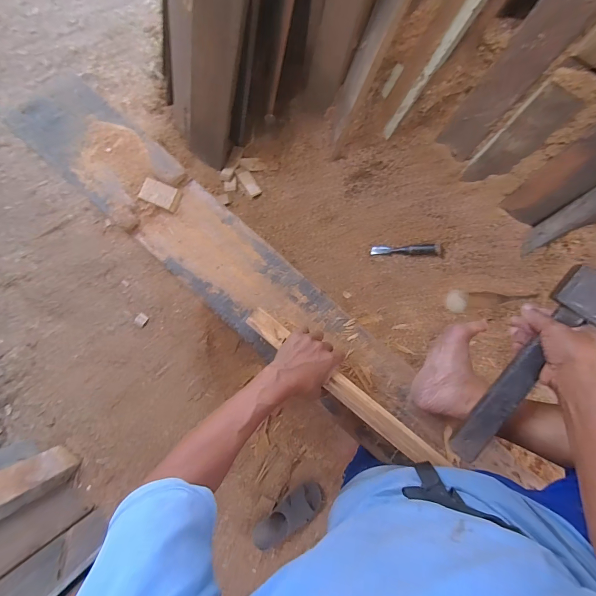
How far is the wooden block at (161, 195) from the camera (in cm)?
70.2
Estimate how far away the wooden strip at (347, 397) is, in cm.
55.9
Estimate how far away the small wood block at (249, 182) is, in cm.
134.9
